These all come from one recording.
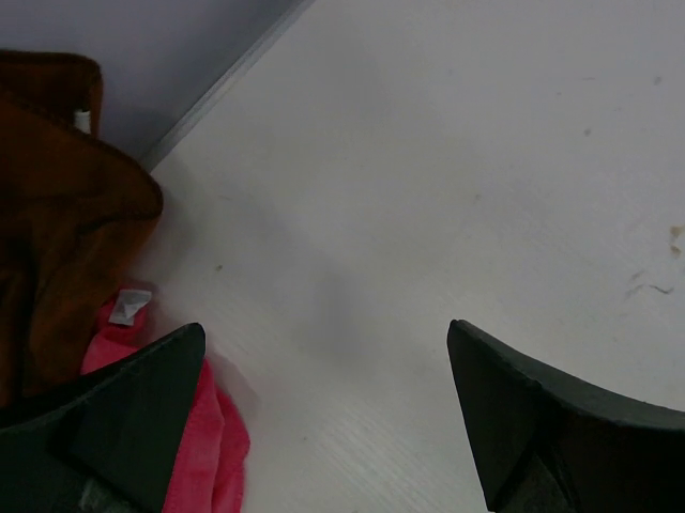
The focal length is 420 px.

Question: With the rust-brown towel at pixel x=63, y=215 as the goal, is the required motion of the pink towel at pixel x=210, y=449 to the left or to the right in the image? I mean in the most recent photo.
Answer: left

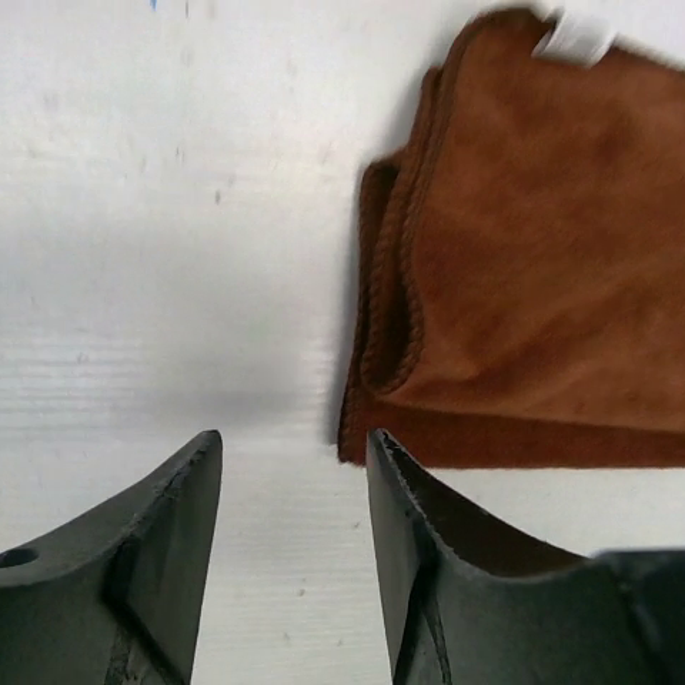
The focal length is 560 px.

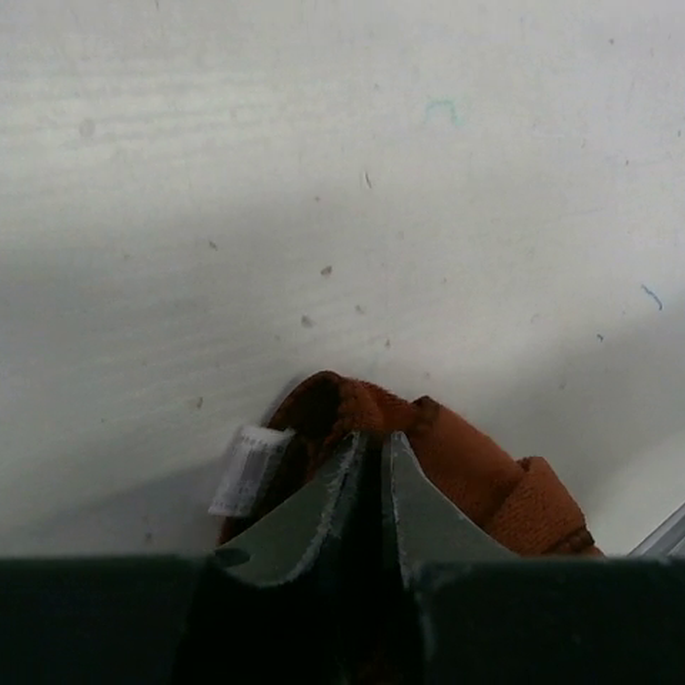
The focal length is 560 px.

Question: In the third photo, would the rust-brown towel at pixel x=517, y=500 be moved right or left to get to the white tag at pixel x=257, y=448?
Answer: left

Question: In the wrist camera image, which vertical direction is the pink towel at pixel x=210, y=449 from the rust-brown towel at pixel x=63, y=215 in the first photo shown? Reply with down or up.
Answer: down

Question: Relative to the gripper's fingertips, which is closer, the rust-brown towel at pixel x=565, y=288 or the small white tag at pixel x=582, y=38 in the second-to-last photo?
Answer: the rust-brown towel

